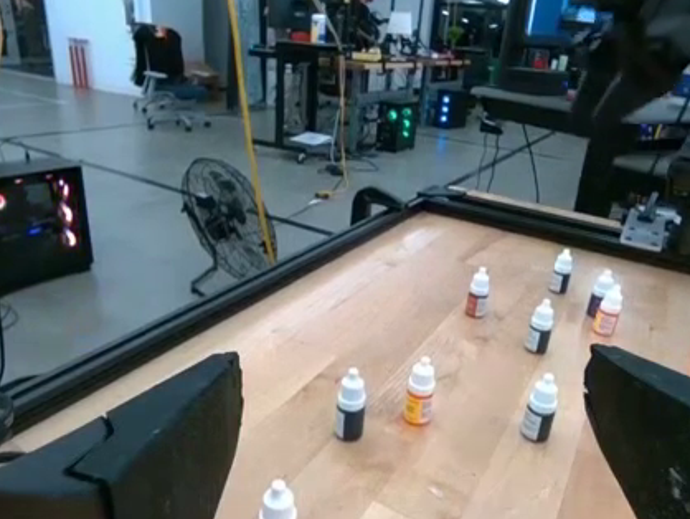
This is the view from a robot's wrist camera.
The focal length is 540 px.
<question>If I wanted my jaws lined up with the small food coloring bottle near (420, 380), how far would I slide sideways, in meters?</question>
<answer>Maybe 0.029 meters to the right.</answer>
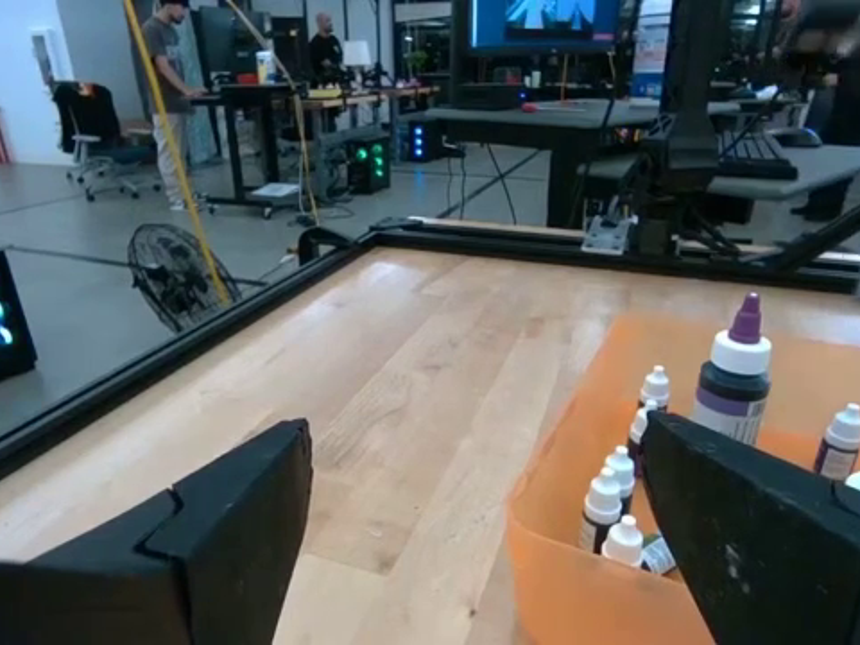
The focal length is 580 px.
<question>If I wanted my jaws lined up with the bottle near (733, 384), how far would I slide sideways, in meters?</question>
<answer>Maybe 0.131 meters to the right.</answer>
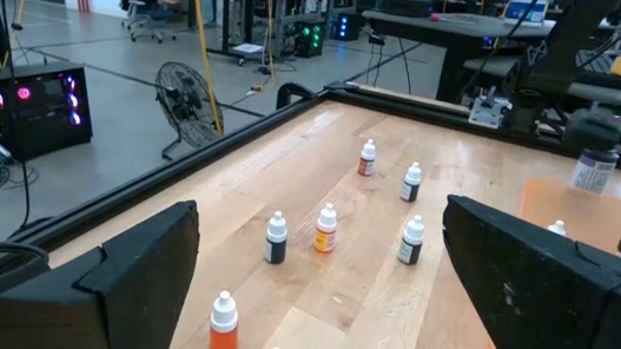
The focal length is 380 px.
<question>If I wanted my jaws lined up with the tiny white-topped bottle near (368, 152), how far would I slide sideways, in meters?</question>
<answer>Maybe 0.102 meters to the right.</answer>
